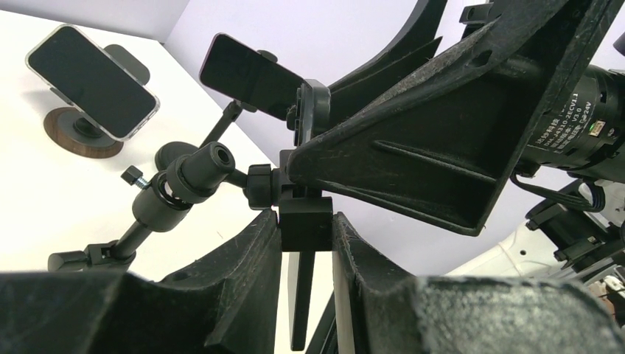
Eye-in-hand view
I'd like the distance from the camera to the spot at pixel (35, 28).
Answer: 20.4 in
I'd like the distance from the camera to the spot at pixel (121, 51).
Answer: 16.1 in
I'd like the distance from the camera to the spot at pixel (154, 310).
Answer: 1.6 in
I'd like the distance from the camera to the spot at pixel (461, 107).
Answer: 4.7 in
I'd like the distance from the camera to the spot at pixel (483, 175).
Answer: 4.8 in
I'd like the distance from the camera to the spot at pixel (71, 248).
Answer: 13.2 in
